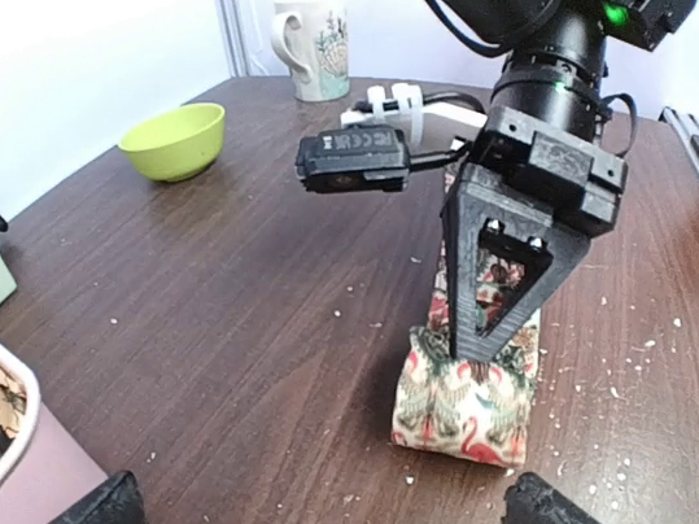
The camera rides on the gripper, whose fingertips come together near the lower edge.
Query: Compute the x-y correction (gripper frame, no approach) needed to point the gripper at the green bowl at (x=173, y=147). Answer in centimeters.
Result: left by 13.8; up by 4.3
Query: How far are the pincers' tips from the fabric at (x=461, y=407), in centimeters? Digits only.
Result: 8.6
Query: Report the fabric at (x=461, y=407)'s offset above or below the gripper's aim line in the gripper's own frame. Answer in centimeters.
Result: down by 2.6
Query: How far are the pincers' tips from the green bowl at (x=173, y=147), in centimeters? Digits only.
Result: 35.1
